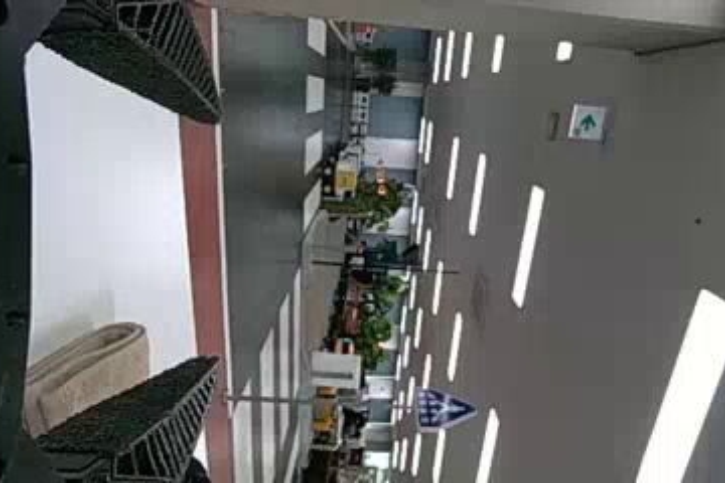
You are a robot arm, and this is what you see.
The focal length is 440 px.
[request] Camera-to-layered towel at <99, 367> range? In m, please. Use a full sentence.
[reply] The estimated depth of the layered towel at <99, 367> from the camera is 0.40 meters.
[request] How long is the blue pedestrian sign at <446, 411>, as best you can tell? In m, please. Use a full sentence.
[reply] The physical length of the blue pedestrian sign at <446, 411> comes to roughly 0.50 meters.
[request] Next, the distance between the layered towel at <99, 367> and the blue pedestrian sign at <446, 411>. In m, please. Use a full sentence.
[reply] The distance of the layered towel at <99, 367> from the blue pedestrian sign at <446, 411> is about 3.42 meters.
